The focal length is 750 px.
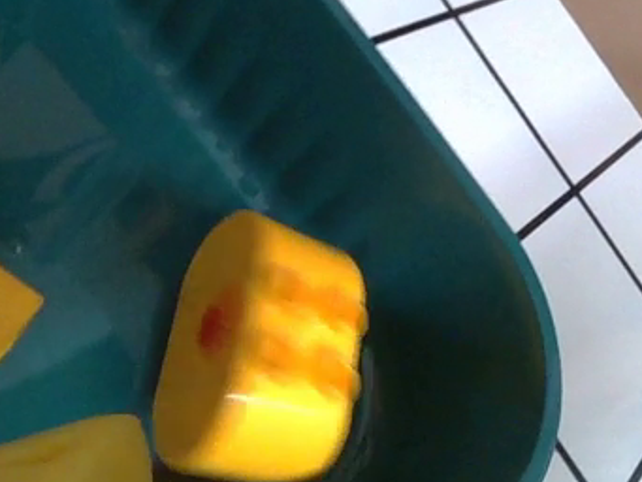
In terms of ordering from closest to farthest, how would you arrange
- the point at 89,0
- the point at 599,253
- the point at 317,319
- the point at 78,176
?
the point at 317,319 < the point at 78,176 < the point at 89,0 < the point at 599,253

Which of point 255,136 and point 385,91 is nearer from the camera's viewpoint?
point 385,91

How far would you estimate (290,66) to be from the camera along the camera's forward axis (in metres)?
0.21

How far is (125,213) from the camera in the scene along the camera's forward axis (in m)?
0.21

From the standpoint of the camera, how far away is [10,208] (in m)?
0.20

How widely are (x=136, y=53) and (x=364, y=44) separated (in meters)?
0.08

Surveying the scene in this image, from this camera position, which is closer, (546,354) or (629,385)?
(546,354)

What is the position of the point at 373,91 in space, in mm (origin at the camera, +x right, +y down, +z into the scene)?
(14, -41, 200)

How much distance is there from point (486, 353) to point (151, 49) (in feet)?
0.45

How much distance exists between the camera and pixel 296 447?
16.9 centimetres

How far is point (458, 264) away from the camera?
0.674ft

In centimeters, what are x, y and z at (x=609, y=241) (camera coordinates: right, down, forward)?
(13.2, 0.1, 33.1)

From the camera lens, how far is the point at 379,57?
0.650 feet

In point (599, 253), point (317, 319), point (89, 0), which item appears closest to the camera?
point (317, 319)

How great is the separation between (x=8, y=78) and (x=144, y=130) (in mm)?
39

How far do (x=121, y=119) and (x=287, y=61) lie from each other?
5.3 centimetres

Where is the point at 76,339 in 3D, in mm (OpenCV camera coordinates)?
(-60, 24, 196)

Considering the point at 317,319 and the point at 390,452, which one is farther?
the point at 390,452

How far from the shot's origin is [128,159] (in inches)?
8.75

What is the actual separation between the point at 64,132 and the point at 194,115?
39mm

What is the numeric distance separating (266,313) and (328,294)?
0.02m

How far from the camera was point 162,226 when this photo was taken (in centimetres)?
22.0

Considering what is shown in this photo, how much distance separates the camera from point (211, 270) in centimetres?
19.4
